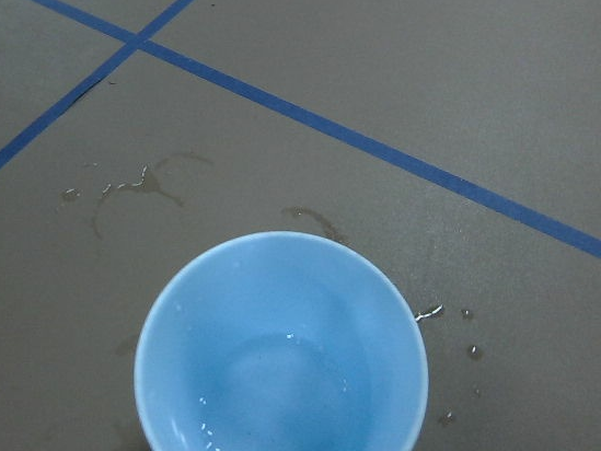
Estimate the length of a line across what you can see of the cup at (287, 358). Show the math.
Physical span ≈ 7.7 cm
Edge pixels: (136, 358), (425, 358)
Span in the image = 425 − 136 = 289 px
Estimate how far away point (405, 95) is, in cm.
29.5
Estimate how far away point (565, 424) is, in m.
0.200
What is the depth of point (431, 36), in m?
0.321
